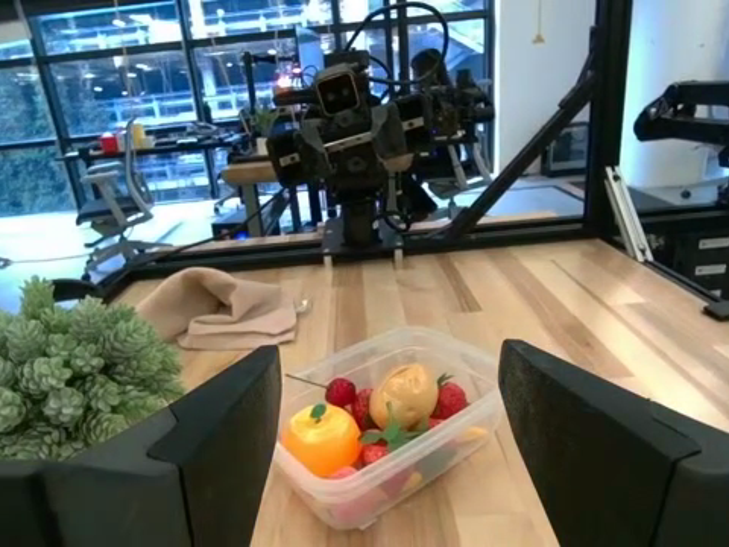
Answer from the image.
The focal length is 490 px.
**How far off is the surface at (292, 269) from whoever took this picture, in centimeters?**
Around 75.3cm.

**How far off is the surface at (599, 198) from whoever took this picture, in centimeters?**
Around 75.1cm.

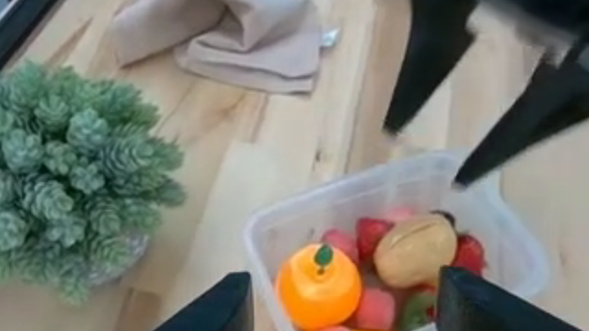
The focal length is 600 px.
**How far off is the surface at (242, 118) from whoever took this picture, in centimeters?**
Around 51.7cm.

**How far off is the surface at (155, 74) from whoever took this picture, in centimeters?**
Around 55.1cm.

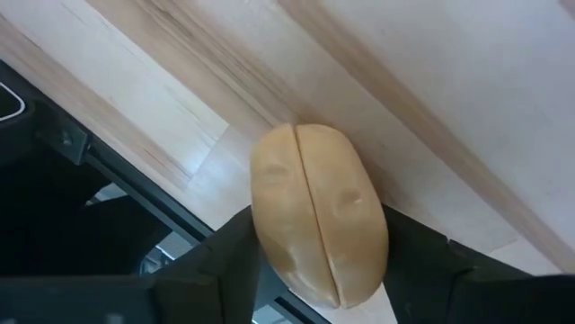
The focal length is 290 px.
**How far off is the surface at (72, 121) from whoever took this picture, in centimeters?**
Around 13.2cm.

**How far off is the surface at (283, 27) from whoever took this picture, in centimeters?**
Around 8.8cm.

